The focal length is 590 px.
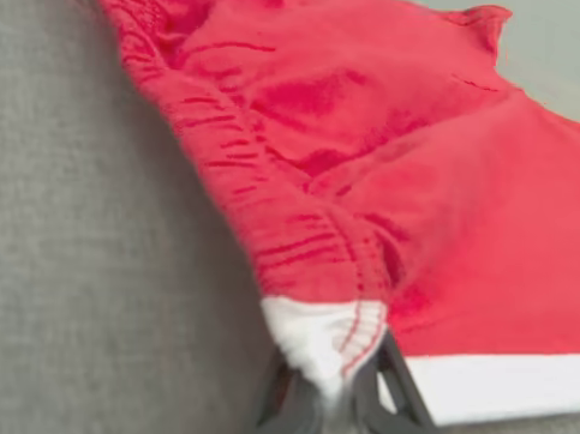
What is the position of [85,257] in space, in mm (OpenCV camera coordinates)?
(-48, 10, 144)

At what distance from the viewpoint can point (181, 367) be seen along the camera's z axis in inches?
5.39

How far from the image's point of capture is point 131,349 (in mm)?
134

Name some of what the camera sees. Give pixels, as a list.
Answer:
- red garment (497,231)

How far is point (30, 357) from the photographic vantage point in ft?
0.400

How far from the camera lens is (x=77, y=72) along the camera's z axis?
18.8 centimetres

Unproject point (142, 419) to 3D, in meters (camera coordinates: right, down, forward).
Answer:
(-0.031, 0.043, 0.124)

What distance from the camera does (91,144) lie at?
0.171 m

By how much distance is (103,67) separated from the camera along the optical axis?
0.644ft

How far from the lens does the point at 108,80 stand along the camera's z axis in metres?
0.193

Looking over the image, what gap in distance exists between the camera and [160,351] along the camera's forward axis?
0.137m
